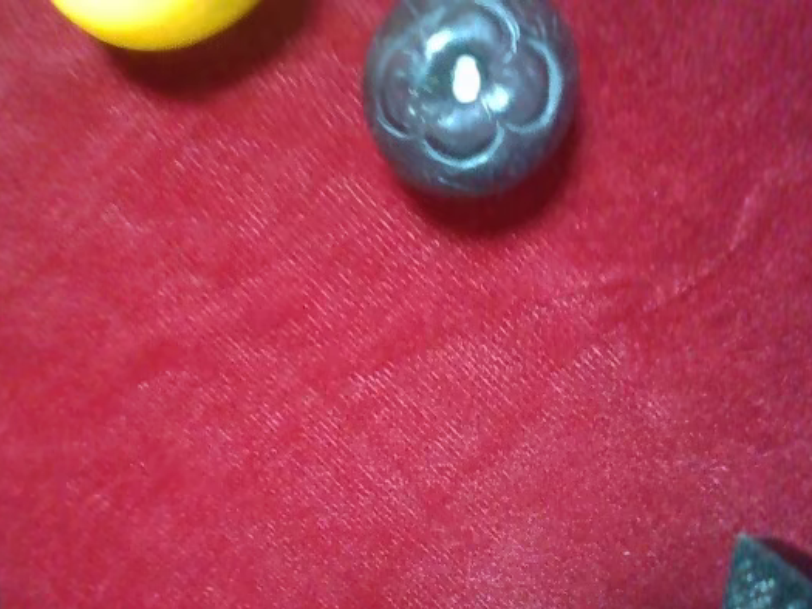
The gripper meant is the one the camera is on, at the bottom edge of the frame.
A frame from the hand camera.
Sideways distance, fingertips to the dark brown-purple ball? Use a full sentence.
Measured sideways from the fingers, the position of the dark brown-purple ball is 3.7 cm right.
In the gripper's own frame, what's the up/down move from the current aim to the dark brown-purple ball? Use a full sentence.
The TCP, moving up or down in the tool frame to center on the dark brown-purple ball, needs to go 5.0 cm up.
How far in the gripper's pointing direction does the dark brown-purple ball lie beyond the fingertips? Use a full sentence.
For the fingertips to be even with the dark brown-purple ball, the arm must advance 15.0 cm.
